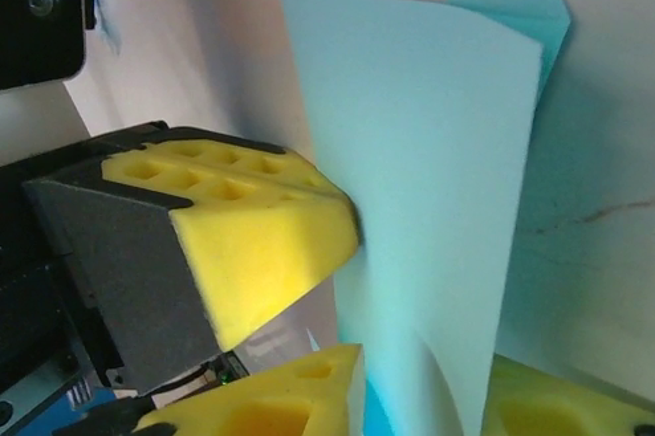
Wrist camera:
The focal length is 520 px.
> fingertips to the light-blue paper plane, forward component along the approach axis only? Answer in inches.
0.6 inches.
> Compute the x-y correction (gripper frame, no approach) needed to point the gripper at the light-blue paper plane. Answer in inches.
Right 0.1 inches, up 1.9 inches.
